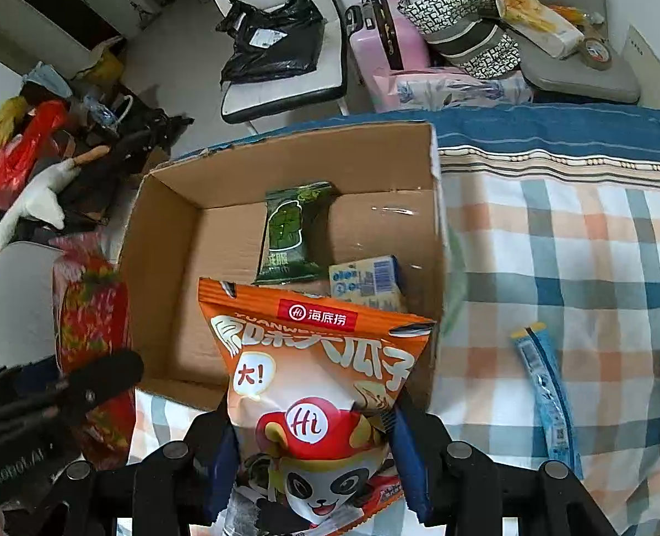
How far is the spot at [427, 306] from where the picture was taken? A rough figure will do.
Answer: Measured from the camera, the spot at [427, 306] is 32cm away.
At which pixel can you see a cardboard box, and how far away, in cm?
Answer: [176, 254], 42cm
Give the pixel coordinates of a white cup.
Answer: No white cup in view, so I can't say.
Find the real distance, not the image one, between the green packet at [294, 238] and the spot at [71, 169]. A rough figure will do.
Answer: As the crow flies, the green packet at [294, 238] to the spot at [71, 169] is 162cm.
